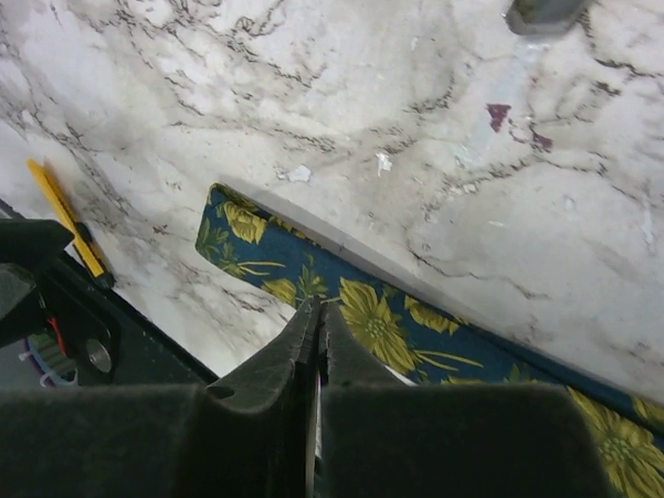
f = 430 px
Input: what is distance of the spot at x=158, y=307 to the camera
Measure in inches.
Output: In this image, the depth of the spot at x=158, y=307 is roughly 11.3 in.
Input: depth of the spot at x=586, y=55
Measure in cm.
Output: The camera is separated from the spot at x=586, y=55 by 12.7 cm.
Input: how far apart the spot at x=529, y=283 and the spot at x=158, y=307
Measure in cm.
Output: Taking depth into account, the spot at x=529, y=283 and the spot at x=158, y=307 are 23.1 cm apart.
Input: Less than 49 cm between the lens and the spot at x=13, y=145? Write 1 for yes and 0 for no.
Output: 1
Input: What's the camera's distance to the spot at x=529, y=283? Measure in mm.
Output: The camera is separated from the spot at x=529, y=283 by 156 mm.
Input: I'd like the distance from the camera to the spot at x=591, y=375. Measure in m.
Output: Along the camera's viewing axis, the spot at x=591, y=375 is 0.155 m out.
